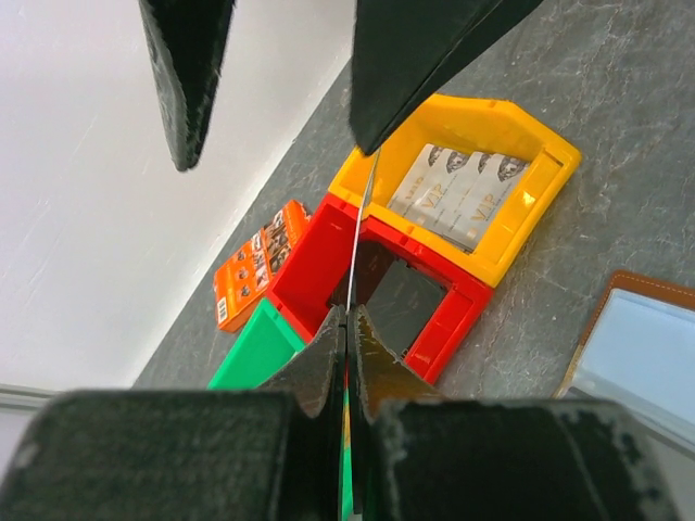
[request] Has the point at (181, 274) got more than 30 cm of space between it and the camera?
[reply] Yes
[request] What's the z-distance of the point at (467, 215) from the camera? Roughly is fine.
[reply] Around 37 cm
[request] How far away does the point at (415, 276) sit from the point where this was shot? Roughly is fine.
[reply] Around 39 cm
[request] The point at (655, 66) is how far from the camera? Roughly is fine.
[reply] Around 33 cm
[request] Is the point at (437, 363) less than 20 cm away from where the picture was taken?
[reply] No
